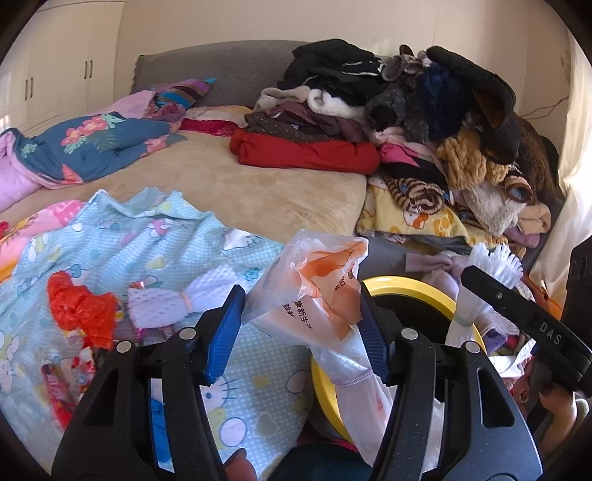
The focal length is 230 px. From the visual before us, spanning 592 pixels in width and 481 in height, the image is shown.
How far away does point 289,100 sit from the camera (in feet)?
2.512

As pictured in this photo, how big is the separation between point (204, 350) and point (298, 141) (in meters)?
0.783

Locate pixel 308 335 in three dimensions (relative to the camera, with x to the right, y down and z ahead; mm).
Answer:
(6, 50, 108)

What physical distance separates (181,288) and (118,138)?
0.738 meters

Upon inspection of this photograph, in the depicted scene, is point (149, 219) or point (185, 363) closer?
point (185, 363)

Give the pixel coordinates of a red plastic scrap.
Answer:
[81,307]

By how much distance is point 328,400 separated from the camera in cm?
17.3

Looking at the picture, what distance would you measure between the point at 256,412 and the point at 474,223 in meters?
0.890

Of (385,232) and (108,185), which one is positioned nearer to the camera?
(108,185)

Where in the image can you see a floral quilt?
[93,144]

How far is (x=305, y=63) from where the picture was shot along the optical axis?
81.2cm

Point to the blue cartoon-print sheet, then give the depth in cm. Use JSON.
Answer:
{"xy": [148, 237], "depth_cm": 33.8}

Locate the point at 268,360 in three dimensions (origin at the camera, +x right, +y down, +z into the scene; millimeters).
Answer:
(-31, 143, 231)

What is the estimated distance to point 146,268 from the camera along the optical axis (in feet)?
0.953

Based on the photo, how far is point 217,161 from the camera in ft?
2.366

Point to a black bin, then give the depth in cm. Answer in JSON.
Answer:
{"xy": [411, 292], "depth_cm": 32.3}

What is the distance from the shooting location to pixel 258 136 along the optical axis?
2.324ft

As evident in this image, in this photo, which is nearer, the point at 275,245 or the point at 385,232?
the point at 275,245

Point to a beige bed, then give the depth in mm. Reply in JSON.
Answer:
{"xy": [259, 185], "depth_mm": 599}

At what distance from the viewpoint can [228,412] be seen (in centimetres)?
17.1

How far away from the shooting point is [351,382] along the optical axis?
0.340ft

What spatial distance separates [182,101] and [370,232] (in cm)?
135.8
